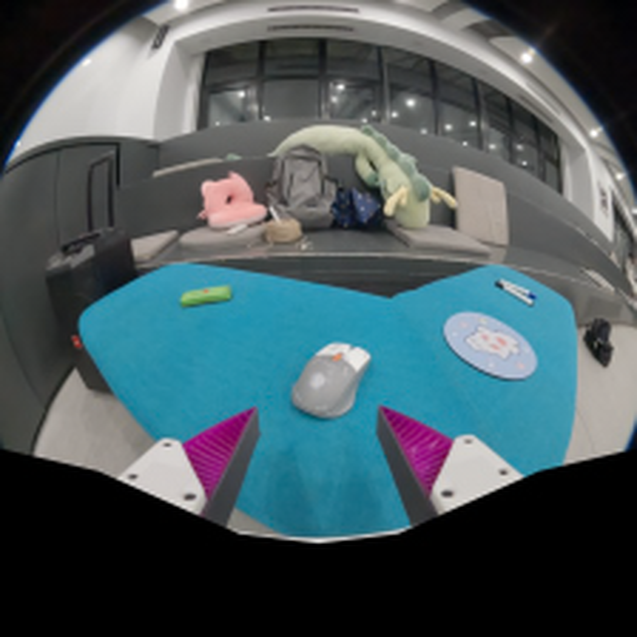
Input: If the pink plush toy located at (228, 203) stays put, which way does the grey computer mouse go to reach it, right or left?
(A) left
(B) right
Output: (A)
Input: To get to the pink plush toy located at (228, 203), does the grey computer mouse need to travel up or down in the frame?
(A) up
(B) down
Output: (A)
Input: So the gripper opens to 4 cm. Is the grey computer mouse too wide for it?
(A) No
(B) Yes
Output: (B)
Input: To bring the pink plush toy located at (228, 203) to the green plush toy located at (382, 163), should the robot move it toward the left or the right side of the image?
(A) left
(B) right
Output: (B)
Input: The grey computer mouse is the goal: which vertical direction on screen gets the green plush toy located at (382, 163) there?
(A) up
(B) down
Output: (B)
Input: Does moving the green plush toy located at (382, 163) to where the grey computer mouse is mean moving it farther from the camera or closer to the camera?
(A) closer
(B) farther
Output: (A)
